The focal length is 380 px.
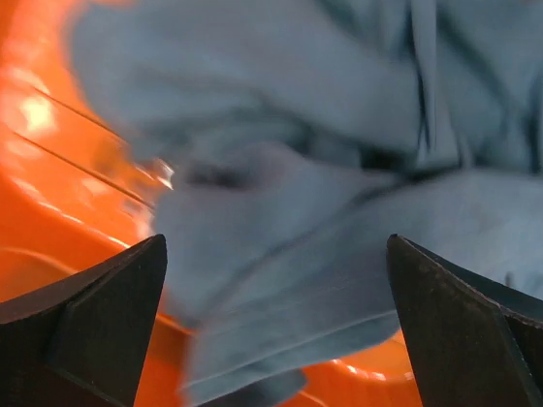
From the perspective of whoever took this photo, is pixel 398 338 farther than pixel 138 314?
Yes

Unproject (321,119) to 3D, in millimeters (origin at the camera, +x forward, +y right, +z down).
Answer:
(196, 26, -43)

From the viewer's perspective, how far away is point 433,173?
199 mm

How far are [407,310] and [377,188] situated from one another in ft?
0.264

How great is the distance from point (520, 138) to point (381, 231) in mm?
102

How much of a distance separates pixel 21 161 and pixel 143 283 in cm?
15.6

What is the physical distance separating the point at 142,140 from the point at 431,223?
16.0 cm

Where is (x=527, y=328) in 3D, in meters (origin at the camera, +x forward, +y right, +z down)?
(0.065, 0.044, 0.022)

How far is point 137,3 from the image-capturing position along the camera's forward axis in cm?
19.2

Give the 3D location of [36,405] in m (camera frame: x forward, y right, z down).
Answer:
(0.073, -0.045, 0.038)

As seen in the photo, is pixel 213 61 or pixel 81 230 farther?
pixel 81 230

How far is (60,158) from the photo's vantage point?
22.9 cm

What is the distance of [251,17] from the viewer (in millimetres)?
190

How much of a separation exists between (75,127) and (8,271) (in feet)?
0.290

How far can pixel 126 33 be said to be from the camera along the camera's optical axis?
193 mm

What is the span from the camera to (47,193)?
23.0 cm

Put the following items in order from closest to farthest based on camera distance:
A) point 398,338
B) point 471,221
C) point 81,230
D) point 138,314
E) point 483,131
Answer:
point 138,314, point 471,221, point 483,131, point 81,230, point 398,338

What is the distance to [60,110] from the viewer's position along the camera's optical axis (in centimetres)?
22.4

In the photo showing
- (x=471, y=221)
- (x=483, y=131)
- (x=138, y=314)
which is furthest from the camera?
(x=483, y=131)

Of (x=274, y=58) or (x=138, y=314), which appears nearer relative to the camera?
(x=138, y=314)

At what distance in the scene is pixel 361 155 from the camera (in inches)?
8.11

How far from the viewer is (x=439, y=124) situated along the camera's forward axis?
19.7cm

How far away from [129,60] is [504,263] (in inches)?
8.55
